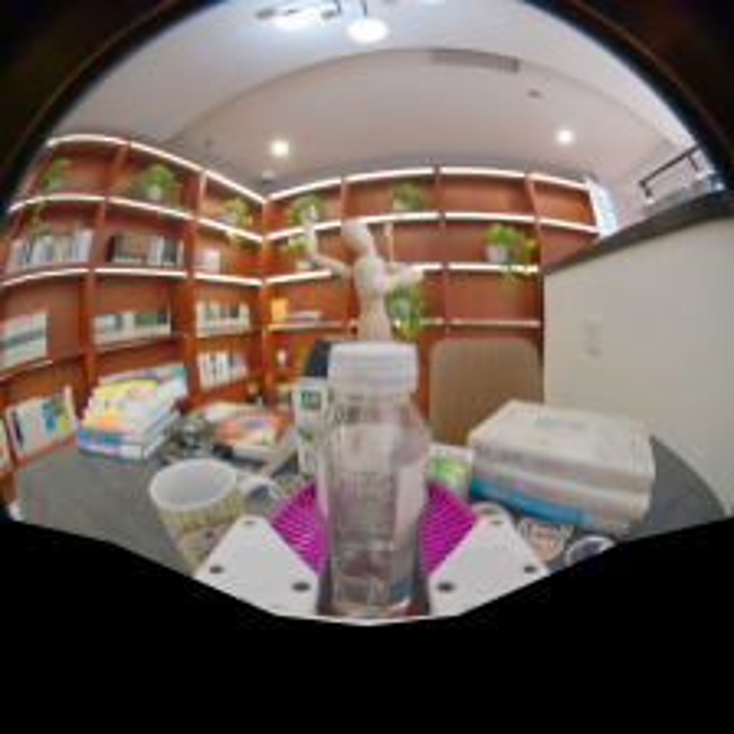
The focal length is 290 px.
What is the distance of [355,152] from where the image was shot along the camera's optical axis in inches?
74.82

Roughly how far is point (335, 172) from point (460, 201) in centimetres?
116.1

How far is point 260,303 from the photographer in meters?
2.654

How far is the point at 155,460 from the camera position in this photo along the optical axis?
36.4 centimetres

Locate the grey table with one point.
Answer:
[99, 499]

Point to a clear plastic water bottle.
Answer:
(371,476)

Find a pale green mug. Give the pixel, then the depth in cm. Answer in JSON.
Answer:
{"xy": [194, 509], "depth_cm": 14.7}

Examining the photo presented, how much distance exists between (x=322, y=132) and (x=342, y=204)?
2.234 ft

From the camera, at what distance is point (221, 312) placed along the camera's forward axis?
6.855ft

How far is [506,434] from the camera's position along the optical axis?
0.289m

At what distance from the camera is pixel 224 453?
363 millimetres

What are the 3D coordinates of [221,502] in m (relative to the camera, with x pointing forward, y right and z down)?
(0.164, -0.103, 0.096)

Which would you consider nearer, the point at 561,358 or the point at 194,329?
the point at 561,358

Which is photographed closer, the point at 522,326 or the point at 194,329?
the point at 194,329

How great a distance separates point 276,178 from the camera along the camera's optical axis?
2.201 m

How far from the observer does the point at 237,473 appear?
1.064 feet

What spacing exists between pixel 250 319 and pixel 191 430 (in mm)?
2391

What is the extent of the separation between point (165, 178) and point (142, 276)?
2.257 ft

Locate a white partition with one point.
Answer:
(640,329)

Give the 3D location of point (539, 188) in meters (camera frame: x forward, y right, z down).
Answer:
(1.837, 1.531, -1.592)

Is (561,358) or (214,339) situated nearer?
(561,358)
